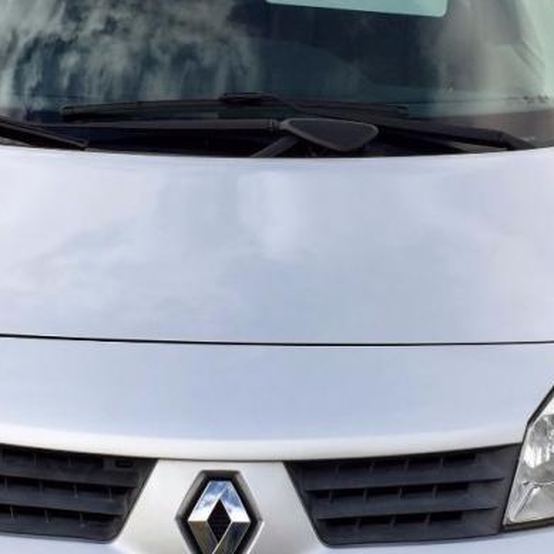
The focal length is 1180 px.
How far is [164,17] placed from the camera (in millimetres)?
2559

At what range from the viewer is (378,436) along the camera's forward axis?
1686 mm

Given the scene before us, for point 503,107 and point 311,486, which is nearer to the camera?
point 311,486

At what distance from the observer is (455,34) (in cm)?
260

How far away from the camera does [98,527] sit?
66.1 inches

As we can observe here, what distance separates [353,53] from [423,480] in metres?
1.13

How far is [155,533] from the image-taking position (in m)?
1.65

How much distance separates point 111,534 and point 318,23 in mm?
1327

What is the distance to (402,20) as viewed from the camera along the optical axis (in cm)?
261

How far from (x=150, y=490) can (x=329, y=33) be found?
49.4 inches

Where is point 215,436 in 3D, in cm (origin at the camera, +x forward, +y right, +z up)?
(166, -9, -23)

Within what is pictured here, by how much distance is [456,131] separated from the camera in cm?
237

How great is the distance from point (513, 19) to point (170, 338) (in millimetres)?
1319

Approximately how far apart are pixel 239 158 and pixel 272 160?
0.06m

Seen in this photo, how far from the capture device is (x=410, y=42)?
101 inches

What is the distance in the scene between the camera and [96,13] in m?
2.58

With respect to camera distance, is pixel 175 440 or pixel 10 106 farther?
pixel 10 106

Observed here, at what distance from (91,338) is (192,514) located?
0.33 metres

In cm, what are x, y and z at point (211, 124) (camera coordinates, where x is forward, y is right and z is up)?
(232, -13, 30)

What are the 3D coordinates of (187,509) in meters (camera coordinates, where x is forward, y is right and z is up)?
(1.64, -0.13, -0.33)
